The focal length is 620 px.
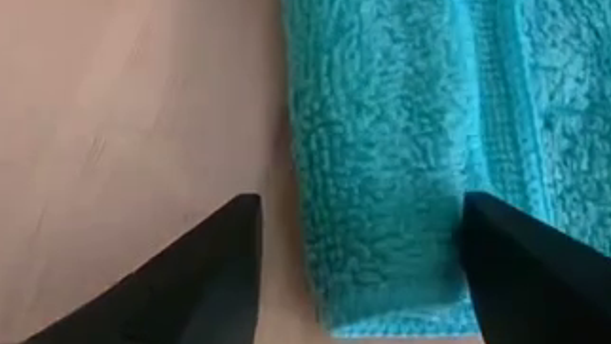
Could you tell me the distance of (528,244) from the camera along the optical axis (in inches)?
3.27

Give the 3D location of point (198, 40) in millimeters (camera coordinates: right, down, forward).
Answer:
(-21, -26, 120)

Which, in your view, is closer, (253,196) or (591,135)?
(253,196)

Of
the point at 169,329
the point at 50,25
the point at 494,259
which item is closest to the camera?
the point at 169,329

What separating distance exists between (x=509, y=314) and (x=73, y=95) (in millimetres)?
81

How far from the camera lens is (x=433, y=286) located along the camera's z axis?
111 mm

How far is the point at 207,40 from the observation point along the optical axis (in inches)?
4.74

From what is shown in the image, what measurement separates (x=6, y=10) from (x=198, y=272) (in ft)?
0.222

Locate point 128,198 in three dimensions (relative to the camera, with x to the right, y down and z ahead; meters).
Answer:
(-0.031, 0.004, 0.108)

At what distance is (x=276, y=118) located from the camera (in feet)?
0.396

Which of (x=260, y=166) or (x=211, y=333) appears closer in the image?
(x=211, y=333)

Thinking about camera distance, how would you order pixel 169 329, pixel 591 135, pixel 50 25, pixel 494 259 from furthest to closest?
pixel 591 135, pixel 50 25, pixel 494 259, pixel 169 329

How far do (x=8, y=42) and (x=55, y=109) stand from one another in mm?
15

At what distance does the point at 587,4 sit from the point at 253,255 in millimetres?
106

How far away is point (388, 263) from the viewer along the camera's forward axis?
0.110 metres

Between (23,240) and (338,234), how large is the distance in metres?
0.052

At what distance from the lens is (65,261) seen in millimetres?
102

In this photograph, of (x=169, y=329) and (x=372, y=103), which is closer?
(x=169, y=329)

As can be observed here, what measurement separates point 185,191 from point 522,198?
68mm

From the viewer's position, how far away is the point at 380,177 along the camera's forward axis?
113mm

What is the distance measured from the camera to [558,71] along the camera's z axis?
0.453 ft

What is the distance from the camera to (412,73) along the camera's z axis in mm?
119

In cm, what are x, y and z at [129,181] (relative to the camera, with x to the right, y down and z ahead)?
(-3.1, 0.2, 10.8)
